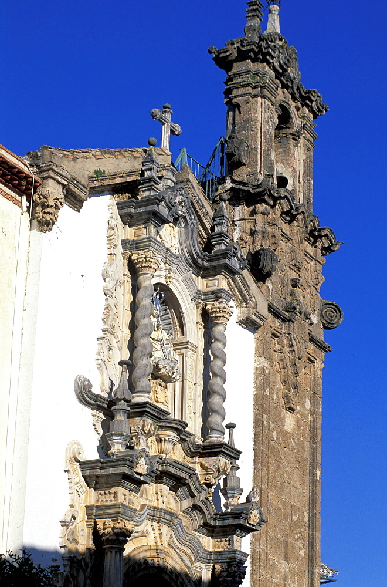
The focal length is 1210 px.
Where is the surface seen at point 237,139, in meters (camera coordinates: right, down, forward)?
(0.77, -2.68, 21.14)

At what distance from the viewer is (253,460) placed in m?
19.0

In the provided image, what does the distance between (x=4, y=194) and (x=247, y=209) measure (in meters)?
6.96

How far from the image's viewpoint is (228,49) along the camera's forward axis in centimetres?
2166

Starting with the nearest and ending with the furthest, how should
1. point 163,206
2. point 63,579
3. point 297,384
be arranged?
point 63,579, point 163,206, point 297,384

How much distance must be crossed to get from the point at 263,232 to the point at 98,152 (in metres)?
4.51

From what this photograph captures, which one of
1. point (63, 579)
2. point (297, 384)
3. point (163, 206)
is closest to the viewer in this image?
point (63, 579)

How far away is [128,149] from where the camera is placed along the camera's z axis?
17391 millimetres

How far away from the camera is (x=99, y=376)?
15367 millimetres

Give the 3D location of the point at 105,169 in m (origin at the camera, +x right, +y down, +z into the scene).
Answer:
(-1.20, -1.70, 16.59)

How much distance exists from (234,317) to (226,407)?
1509mm

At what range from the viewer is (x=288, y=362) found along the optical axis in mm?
20578

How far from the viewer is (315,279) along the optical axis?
22.2m

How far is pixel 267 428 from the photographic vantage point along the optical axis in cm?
1953

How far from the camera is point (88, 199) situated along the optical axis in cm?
1603

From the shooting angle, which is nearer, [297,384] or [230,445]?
[230,445]

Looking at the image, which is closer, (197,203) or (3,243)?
(3,243)

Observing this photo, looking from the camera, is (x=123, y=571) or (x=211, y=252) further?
(x=211, y=252)

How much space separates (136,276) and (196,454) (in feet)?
8.69

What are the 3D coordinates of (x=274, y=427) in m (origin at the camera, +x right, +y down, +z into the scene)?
(1.34, 2.19, 19.91)

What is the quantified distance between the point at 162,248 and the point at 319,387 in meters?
6.23

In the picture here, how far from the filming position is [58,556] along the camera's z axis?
1377 cm

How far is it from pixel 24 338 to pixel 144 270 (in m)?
2.74
